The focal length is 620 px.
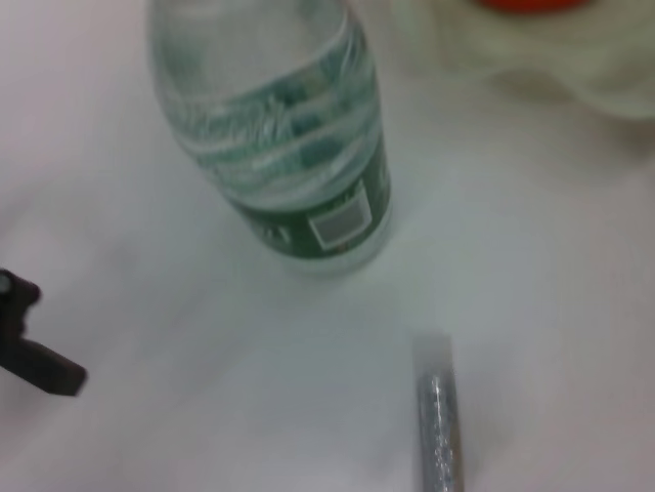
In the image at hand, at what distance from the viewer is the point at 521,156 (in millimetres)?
266

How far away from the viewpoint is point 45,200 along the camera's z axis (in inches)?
11.45

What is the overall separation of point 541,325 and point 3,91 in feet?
0.92

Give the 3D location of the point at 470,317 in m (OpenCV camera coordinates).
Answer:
(0.054, 0.028, 0.246)

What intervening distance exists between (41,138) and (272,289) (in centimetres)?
14.2

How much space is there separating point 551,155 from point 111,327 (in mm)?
200

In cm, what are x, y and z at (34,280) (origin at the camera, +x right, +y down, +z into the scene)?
(-13.3, 1.5, 27.8)

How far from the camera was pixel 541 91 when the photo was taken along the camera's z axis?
27.4cm

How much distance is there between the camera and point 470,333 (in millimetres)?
244

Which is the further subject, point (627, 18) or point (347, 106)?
point (627, 18)

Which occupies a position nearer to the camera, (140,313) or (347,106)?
(347,106)

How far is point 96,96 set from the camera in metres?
0.31

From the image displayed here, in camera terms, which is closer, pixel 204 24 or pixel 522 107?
pixel 204 24

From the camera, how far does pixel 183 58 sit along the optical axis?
0.460 ft

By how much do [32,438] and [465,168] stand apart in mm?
212

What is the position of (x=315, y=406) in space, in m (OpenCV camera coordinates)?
(-0.007, 0.062, 0.243)

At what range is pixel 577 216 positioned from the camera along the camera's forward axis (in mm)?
254

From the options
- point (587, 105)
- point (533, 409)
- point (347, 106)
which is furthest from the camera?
point (587, 105)

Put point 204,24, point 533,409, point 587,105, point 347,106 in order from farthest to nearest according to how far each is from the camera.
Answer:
point 587,105 → point 533,409 → point 347,106 → point 204,24

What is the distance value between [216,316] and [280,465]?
0.216 feet

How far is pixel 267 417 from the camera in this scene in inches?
9.61

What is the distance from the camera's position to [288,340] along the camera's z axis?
0.25m

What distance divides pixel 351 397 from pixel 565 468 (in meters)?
0.08
